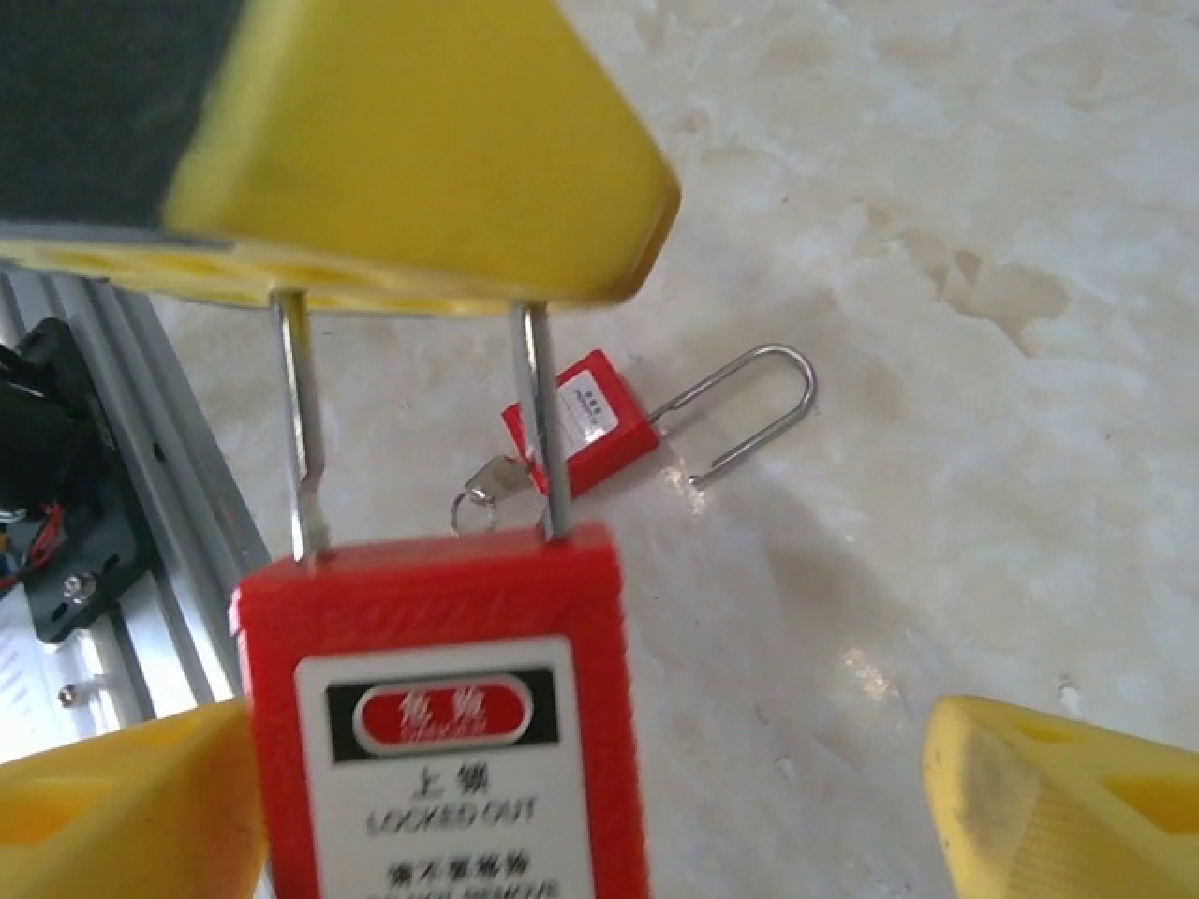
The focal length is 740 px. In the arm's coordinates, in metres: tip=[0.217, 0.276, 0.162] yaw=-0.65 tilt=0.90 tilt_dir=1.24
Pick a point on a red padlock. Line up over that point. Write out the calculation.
Red padlock: at (448, 750)
Where the gripper would land: (604, 735)
Error right in the image ≈ -0.005 m
Error up in the image ≈ -0.001 m
Image right, in the arm's axes = (cos(yaw), sin(yaw)) = (cos(-0.65), sin(-0.65)) = (0.796, -0.605)
Image up, in the arm's axes = (-sin(yaw), cos(yaw)) = (0.605, 0.796)
Move = error right × image right + error up × image up = -0.005 × (0.796, -0.605) + (-0.001) × (0.605, 0.796) = (-0.005, 0.002) m
Goal = tip + move = (0.217, 0.276) + (-0.005, 0.002) = (0.212, 0.278) m
Length of the move = √((-0.005)² + 0.002²) = 0.005 m
Lined up already (within 0.02 m)? 0.005 < 0.02, so yes
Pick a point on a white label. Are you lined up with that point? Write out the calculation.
White label: at (463, 796)
Where the gripper would land: (604, 735)
Error right in the image ≈ -0.004 m
Error up in the image ≈ -0.006 m
Image right, in the arm's axes = (cos(yaw), sin(yaw)) = (cos(-0.65), sin(-0.65)) = (0.796, -0.605)
Image up, in the arm's axes = (-sin(yaw), cos(yaw)) = (0.605, 0.796)
Move = error right × image right + error up × image up = -0.004 × (0.796, -0.605) + (-0.006) × (0.605, 0.796) = (-0.007, -0.002) m
Goal = tip + move = (0.217, 0.276) + (-0.007, -0.002) = (0.210, 0.274) m
Length of the move = √((-0.007)² + (-0.002)²) = 0.007 m
Lined up (within 0.02 m)? 0.007 < 0.02, so yes
